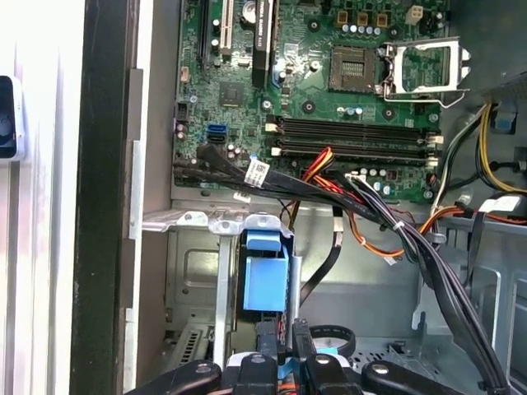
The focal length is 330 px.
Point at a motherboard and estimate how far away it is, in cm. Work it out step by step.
Position in the image: (282, 80)
Edges: (177, 88), (432, 101)
Apparent span = √((432 - 177)² + (101 - 88)²) = 255 px
Actual span ≈ 22.9 cm
Distance from the camera = focal length × actual span / apparent span = 330 × 22.9 / 255 = 29.6 cm
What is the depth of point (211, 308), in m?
0.315
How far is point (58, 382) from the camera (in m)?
0.317
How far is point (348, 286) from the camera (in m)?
0.325
